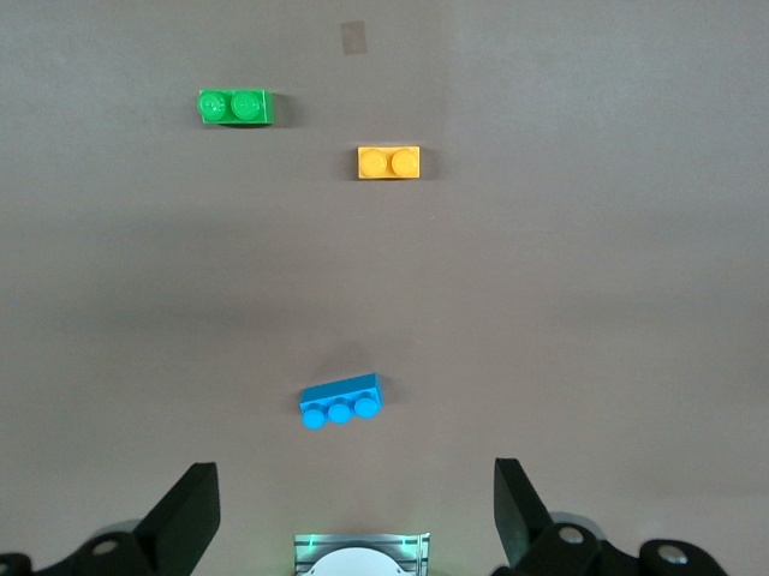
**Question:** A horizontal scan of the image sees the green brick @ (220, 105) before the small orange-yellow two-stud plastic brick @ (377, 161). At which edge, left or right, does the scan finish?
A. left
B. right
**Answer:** B. right

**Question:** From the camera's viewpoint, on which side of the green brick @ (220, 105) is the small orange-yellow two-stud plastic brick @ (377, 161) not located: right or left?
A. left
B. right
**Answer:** A. left

